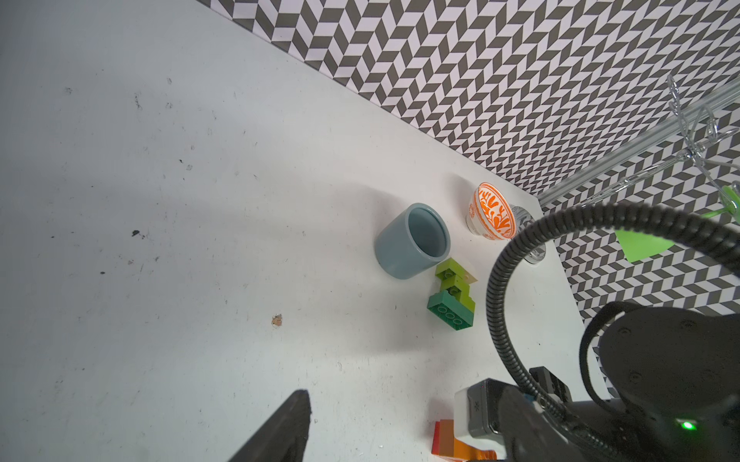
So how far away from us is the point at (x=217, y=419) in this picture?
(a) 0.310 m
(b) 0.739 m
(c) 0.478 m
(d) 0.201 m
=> d
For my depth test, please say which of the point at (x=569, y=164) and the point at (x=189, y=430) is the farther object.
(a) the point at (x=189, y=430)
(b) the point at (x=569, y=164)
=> b
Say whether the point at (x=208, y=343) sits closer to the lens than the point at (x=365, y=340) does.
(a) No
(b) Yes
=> b
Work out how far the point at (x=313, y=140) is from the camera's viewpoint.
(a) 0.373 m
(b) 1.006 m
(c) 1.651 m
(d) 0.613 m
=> a
